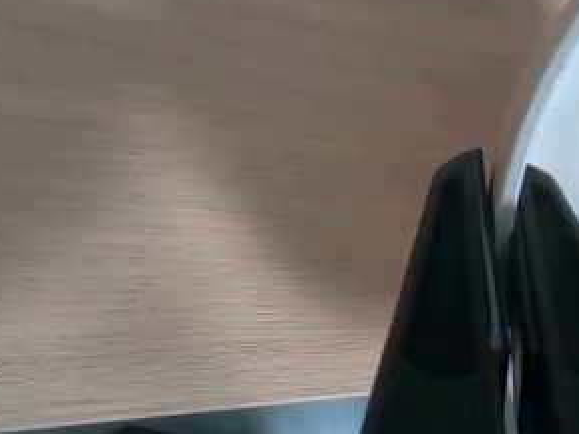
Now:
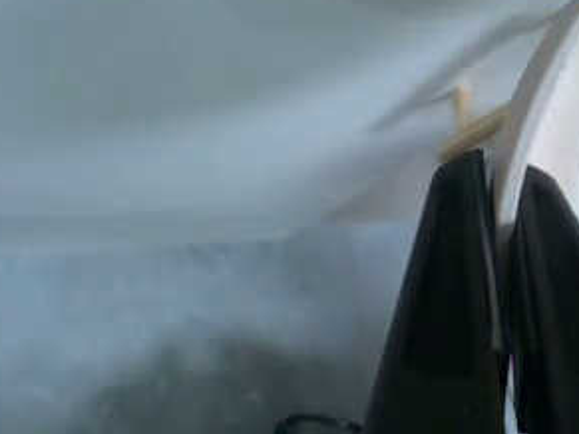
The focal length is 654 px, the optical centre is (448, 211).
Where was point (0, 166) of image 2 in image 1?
out of view
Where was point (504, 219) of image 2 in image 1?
on the gripper
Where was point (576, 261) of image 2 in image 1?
on the gripper
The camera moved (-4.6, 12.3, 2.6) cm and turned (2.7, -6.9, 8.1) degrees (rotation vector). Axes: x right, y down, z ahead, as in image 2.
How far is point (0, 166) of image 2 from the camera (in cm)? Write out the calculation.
Match in image 1: out of view, so can't triangulate
Depth by eye ~ 30.7 cm
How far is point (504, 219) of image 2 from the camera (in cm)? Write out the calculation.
Match in image 1: it moves with the camera, so can't triangulate
Depth by eye ~ 10.2 cm
